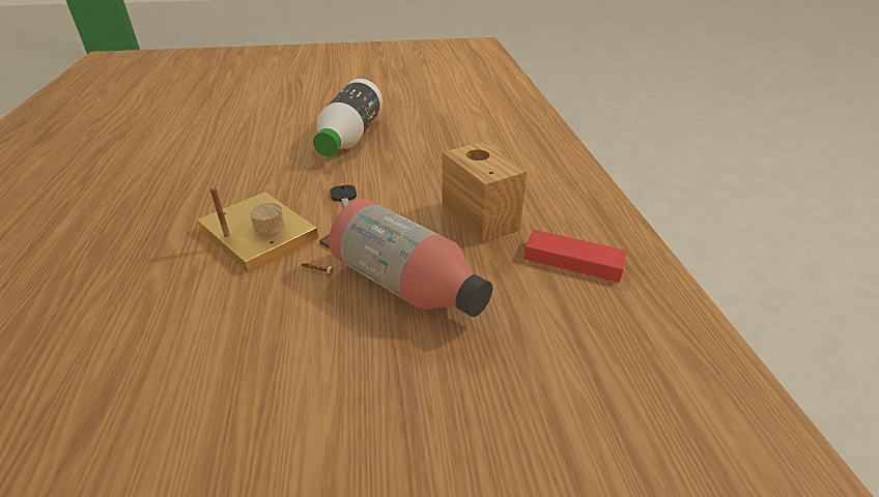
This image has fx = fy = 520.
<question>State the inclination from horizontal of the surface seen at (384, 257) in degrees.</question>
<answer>57</answer>
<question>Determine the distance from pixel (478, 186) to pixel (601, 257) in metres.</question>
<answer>0.13</answer>
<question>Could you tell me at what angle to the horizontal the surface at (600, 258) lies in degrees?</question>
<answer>1</answer>
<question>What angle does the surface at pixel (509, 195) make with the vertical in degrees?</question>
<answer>0</answer>
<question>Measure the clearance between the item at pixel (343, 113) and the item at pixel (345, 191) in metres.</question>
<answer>0.05</answer>
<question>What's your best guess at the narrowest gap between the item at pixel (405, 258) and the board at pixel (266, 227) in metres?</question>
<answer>0.05</answer>
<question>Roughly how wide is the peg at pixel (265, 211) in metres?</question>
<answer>0.03</answer>
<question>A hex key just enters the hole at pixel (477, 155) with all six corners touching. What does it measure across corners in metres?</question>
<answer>0.02</answer>
